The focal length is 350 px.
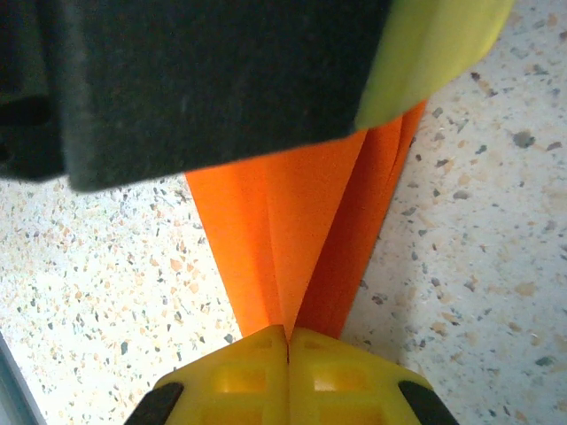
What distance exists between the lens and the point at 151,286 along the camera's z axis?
12.1cm

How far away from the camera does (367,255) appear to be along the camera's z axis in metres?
0.084

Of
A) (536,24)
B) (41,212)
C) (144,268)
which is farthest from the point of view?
(41,212)

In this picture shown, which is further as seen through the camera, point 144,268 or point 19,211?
point 19,211

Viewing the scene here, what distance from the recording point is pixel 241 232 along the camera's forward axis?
3.99 inches

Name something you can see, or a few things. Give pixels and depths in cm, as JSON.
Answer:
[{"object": "creased wedge", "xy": [292, 222], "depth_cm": 8.5}]

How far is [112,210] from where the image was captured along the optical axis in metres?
0.132

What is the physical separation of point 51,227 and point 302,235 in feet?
0.412

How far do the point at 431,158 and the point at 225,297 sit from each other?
0.069 metres

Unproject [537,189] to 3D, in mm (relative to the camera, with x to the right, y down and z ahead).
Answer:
(51, -5, 70)

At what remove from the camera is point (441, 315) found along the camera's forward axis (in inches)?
3.05

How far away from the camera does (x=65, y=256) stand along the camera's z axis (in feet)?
0.477

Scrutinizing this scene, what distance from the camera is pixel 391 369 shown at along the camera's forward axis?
0.067m

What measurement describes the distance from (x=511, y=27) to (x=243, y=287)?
0.090m

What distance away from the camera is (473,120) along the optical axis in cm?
7.6

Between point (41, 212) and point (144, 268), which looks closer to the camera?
point (144, 268)

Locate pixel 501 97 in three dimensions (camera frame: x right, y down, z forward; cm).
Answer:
(4.6, -2.5, 7.3)

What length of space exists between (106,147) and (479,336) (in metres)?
0.079
